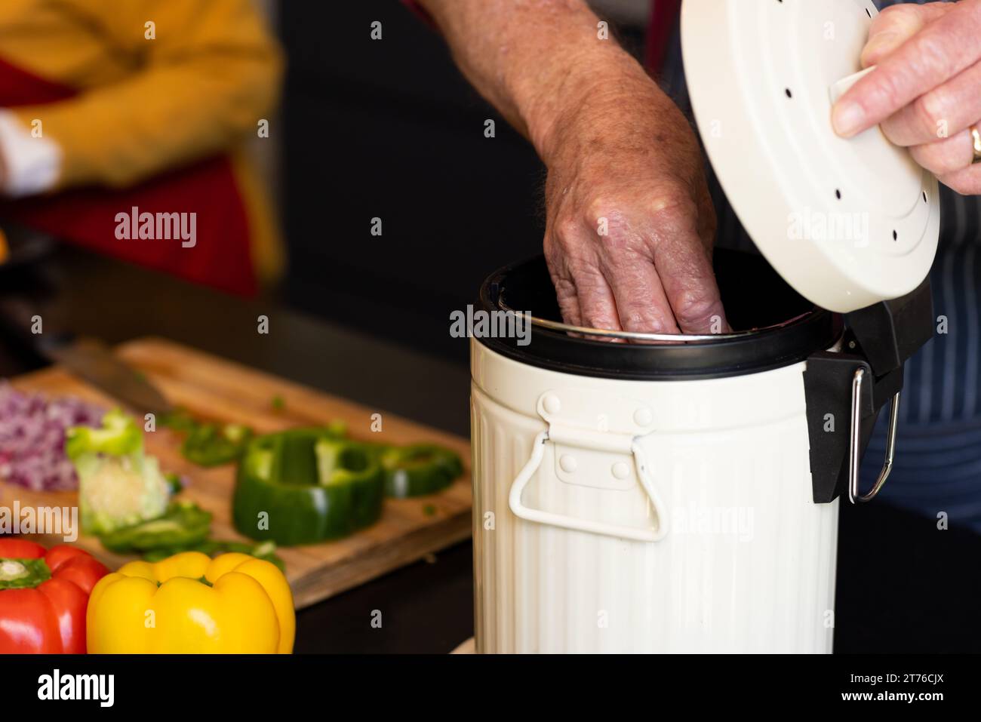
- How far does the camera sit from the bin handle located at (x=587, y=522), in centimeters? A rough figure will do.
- 72 cm
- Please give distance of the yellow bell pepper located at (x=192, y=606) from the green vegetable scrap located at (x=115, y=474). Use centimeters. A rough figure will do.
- 23 cm
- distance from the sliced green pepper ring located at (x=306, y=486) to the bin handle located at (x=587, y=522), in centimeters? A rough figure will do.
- 28 cm
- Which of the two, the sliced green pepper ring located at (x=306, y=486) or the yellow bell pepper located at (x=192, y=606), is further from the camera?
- the sliced green pepper ring
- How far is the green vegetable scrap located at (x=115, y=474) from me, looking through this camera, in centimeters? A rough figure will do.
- 96 cm
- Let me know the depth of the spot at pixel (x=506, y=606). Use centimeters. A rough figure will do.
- 77 cm
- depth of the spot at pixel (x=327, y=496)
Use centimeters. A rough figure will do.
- 96 cm
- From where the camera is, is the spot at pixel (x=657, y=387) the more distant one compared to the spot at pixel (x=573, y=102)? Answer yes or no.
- no
